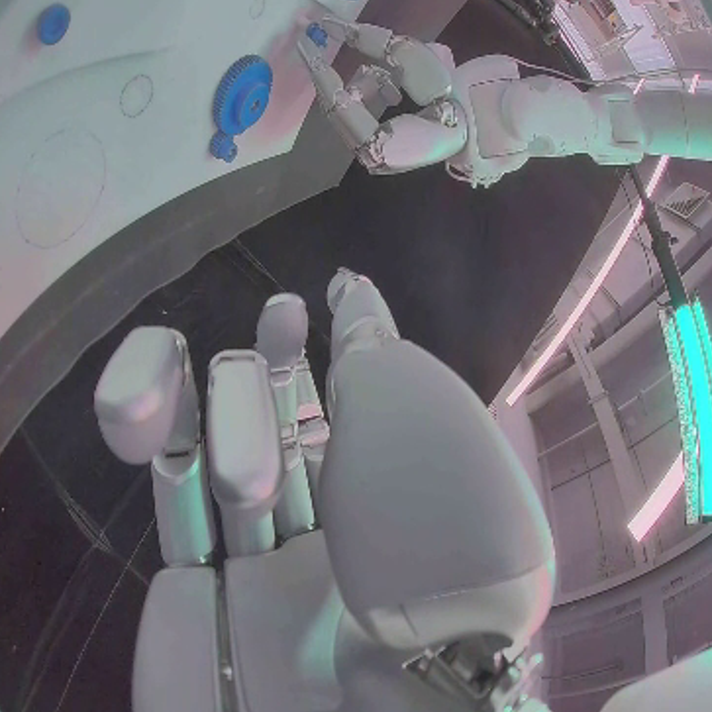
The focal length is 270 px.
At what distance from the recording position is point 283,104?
0.243 metres

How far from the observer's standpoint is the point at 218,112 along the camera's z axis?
166mm

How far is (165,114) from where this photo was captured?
131 mm

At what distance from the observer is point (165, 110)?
0.129 meters

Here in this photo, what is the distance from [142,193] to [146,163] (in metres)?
0.021

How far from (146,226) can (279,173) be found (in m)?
0.233

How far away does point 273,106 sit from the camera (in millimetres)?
233

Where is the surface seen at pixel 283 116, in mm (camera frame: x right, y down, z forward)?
(-87, -228, 261)

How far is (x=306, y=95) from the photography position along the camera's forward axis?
0.265m

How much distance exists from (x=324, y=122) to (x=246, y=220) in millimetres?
179

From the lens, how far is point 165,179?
170mm

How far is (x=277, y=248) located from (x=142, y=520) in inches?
31.36

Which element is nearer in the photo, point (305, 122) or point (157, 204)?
point (157, 204)

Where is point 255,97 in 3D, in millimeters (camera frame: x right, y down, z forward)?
(-85, -176, 175)

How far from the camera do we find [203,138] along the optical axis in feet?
0.587

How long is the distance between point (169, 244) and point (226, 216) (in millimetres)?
96

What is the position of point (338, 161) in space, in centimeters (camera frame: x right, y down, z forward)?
(-4.3, -37.1, 56.9)

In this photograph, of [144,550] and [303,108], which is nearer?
[303,108]

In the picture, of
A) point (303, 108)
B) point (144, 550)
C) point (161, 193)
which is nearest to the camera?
point (161, 193)

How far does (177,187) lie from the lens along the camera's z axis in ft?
0.621

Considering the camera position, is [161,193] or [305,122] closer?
[161,193]

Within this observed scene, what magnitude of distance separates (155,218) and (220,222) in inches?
4.69

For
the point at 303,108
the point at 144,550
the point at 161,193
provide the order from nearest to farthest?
the point at 161,193 < the point at 303,108 < the point at 144,550
